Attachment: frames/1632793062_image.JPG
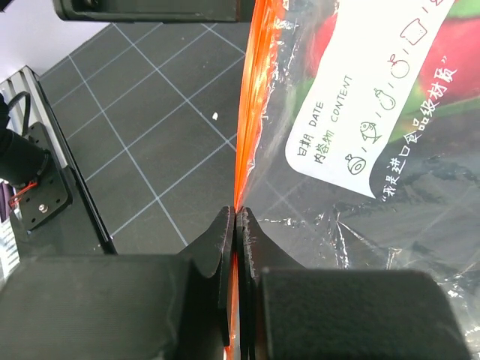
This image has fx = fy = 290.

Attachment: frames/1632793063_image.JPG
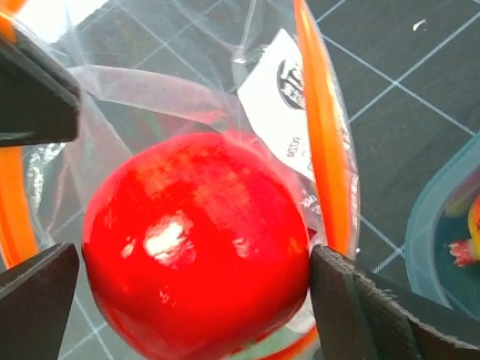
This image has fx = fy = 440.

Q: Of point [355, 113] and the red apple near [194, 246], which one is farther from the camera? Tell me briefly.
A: Farther: point [355, 113]
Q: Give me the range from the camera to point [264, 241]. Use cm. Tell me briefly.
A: Roughly 12.2 centimetres from the viewpoint.
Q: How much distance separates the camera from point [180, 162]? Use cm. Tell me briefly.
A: 12.9 centimetres.
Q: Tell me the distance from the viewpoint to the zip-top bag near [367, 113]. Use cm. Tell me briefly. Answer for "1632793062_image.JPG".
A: The depth is 14.9 centimetres.
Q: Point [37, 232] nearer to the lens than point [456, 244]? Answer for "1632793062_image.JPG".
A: No
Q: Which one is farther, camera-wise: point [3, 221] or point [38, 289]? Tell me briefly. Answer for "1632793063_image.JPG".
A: My answer is point [3, 221].
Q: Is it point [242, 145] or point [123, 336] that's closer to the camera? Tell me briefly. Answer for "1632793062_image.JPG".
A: That would be point [123, 336].
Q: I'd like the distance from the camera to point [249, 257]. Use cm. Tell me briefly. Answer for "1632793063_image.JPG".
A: About 11.9 centimetres.
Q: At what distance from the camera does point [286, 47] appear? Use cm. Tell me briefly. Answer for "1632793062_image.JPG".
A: I'd estimate 13.5 centimetres.
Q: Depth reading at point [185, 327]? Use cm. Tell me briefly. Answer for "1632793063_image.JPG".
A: Looks like 11.5 centimetres.
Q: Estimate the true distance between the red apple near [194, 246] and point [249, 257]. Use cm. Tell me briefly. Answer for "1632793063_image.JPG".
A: 1.6 centimetres or so.
